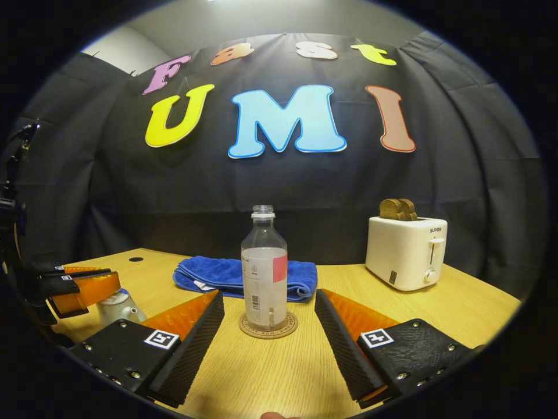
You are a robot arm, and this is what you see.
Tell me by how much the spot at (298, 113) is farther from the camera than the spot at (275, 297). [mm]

About 308 mm.

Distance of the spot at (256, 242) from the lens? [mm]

About 204 mm.

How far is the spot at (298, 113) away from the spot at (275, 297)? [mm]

About 560 mm.

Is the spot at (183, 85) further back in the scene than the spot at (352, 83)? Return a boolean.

True

